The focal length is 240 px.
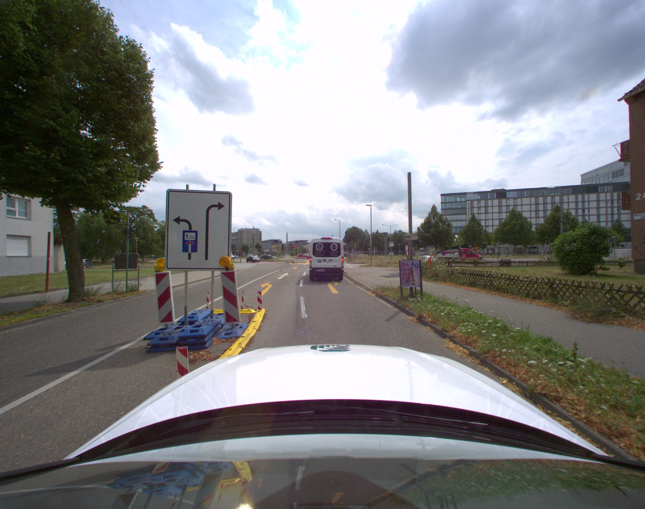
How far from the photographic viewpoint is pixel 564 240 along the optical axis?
12310mm

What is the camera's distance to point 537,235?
205ft

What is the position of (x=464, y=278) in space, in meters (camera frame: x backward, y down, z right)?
(-10.97, 1.13, 6.24)

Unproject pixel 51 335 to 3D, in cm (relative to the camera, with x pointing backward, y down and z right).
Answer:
(-511, 172, -585)

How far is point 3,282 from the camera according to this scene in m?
12.7

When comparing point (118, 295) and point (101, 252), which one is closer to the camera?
point (118, 295)

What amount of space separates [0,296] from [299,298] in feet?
36.2

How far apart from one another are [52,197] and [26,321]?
4321 millimetres

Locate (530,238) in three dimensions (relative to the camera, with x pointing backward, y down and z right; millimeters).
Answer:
(-61700, -3630, 51973)

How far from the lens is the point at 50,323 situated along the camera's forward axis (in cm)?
603

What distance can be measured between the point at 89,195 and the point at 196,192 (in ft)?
17.7

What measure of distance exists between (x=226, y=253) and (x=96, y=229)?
5855 centimetres

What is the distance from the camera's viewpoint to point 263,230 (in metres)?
5.10

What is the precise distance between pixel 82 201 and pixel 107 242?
5182 centimetres

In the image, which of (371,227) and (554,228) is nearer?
(371,227)

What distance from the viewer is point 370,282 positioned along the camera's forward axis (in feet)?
38.6

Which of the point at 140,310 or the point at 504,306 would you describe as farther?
the point at 140,310

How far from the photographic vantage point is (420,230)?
68.9 m

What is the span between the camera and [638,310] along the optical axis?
4.74m

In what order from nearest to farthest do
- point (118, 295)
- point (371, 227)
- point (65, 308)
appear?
point (65, 308) < point (118, 295) < point (371, 227)

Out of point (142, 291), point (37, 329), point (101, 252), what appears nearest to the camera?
point (37, 329)

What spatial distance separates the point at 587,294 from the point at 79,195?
1382 cm

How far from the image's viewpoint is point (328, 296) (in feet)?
29.6
